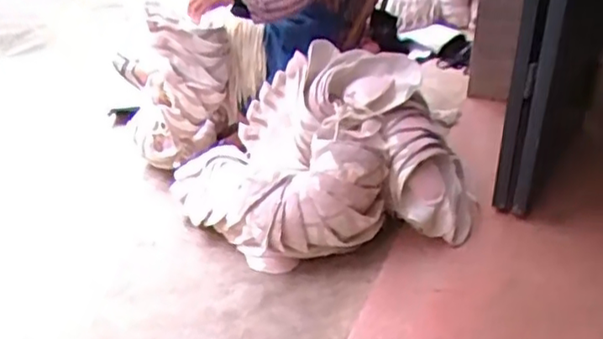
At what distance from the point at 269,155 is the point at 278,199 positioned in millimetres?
175

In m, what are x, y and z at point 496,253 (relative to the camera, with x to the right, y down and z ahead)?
(0.433, 0.187, 1.416)

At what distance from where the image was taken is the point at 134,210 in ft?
5.873

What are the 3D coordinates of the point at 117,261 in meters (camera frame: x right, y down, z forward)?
(-0.452, 0.226, 1.572)

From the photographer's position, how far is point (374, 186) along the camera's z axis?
1394mm

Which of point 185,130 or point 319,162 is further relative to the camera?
point 185,130

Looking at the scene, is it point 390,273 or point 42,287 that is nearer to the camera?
point 390,273

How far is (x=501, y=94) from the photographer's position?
2402 millimetres

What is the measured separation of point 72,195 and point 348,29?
101.3cm

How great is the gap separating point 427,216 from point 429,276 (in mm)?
155

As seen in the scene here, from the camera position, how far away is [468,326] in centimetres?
122.5

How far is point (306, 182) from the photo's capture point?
138.0 centimetres

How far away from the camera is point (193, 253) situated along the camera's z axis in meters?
1.534

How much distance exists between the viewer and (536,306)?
1.263 meters

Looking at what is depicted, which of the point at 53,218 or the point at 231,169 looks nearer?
the point at 231,169

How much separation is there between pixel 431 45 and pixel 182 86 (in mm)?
1430

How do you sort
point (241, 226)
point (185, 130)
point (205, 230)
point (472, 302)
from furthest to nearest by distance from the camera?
point (185, 130) > point (205, 230) > point (241, 226) > point (472, 302)

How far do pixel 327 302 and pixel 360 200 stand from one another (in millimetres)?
232

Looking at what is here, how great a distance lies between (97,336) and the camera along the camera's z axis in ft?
4.306

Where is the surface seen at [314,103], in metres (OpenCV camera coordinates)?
(0.030, -0.153, 1.477)

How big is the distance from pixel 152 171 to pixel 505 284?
3.457ft

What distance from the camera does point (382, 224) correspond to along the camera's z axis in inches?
58.68

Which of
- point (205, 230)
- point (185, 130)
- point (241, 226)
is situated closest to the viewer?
point (241, 226)
